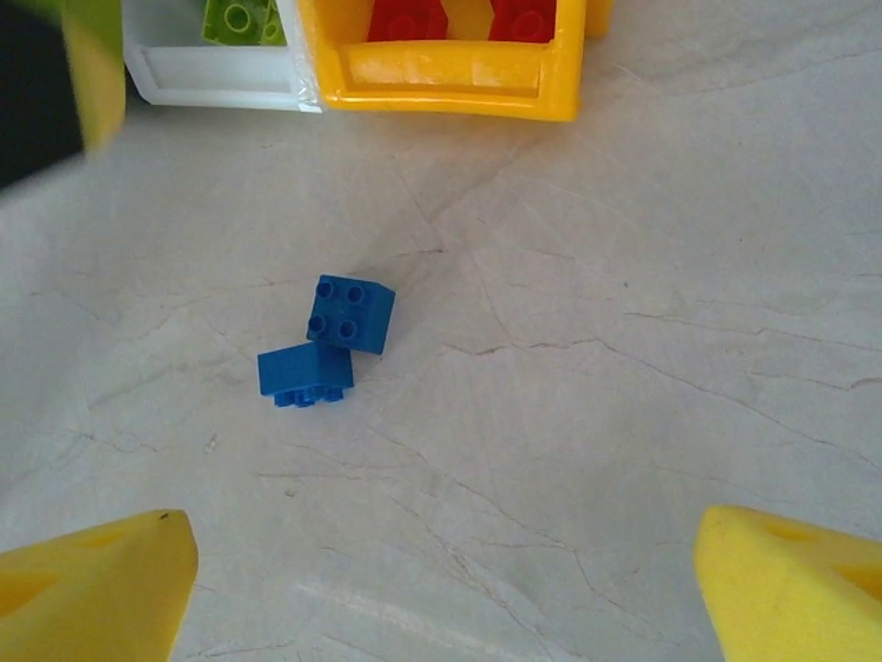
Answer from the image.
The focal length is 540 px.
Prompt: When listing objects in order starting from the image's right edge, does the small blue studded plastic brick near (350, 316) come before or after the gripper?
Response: After

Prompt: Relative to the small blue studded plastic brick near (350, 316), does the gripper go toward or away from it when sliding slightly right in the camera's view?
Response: Away from

